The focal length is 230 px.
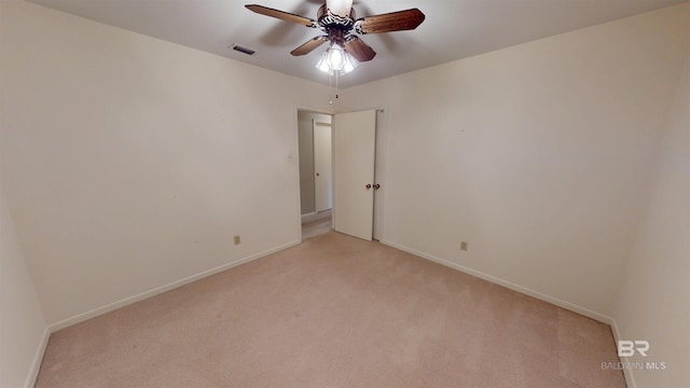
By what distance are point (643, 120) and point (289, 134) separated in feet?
10.6

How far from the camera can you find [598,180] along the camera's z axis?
72.7 inches

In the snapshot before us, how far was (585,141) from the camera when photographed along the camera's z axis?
1.86 metres

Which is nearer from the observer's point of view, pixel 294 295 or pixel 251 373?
pixel 251 373

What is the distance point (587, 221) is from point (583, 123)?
0.81 meters

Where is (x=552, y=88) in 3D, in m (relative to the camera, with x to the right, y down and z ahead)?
(1.76, -0.89, 1.96)

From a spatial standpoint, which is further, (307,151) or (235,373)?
(307,151)

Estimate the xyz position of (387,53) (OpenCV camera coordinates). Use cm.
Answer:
(42, -140, 230)

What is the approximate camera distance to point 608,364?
5.09ft

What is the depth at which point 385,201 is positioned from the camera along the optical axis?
3.36 meters

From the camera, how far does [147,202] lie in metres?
2.12

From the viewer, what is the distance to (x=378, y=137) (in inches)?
130

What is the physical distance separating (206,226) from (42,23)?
1874 mm

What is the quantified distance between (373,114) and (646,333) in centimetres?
302

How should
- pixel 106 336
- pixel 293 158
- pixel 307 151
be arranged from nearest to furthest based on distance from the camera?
pixel 106 336 → pixel 293 158 → pixel 307 151

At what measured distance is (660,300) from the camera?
129 cm

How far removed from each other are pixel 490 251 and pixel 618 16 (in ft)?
6.84

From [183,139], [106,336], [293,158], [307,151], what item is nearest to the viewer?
[106,336]

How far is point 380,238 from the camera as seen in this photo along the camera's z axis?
11.5 feet

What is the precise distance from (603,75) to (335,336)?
2.85 metres

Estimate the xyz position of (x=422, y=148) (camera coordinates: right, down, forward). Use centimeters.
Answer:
(96, -57, 288)

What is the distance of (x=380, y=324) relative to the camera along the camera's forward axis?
74.5 inches

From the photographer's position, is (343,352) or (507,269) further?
(507,269)
